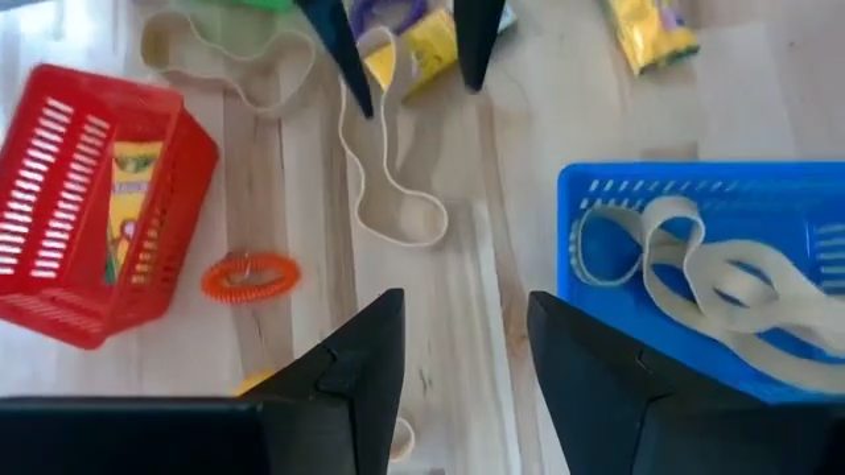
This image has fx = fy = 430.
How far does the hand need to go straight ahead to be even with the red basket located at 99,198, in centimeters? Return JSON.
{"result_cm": 20.2}
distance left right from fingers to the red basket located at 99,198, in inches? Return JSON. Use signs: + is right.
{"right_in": -9.7}
